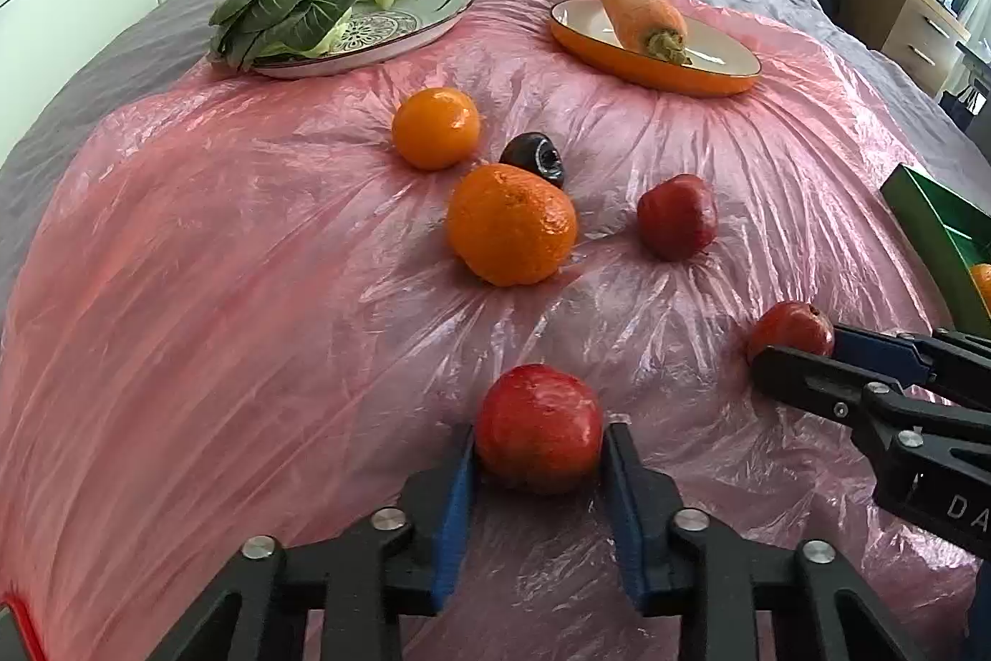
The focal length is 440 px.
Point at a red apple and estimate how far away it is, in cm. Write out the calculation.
Pixel: (538, 413)
Opposite edges: (479, 413), (601, 444)
Size in the image = √((601 - 479)² + (444 - 413)²) = 126 px
Actual size ≈ 3.1 cm
Distance = focal length · actual size / size in the image = 440 · 3.1 / 126 = 10.8 cm
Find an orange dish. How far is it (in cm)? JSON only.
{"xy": [653, 62], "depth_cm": 23.6}
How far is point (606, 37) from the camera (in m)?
0.272
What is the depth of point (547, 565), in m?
0.099
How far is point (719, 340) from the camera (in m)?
0.145
